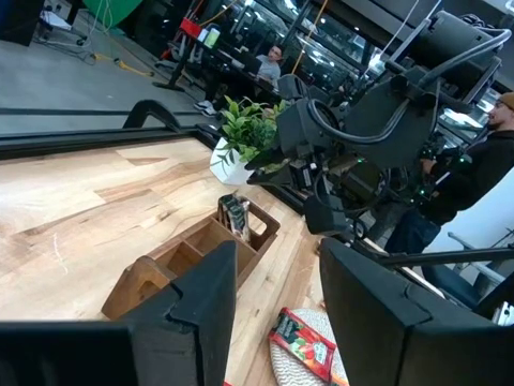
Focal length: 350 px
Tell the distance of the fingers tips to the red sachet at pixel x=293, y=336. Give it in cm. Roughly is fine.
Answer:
29 cm
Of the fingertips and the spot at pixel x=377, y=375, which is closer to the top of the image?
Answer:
the fingertips
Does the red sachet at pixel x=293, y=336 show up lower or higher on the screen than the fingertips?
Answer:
lower
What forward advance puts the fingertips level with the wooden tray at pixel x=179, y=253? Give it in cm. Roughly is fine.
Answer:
20 cm
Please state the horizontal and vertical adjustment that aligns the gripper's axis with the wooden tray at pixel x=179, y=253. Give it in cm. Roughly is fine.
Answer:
left 8 cm, down 11 cm
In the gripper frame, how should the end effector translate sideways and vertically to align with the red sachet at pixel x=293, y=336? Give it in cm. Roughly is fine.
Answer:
right 4 cm, down 21 cm
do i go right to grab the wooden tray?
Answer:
no
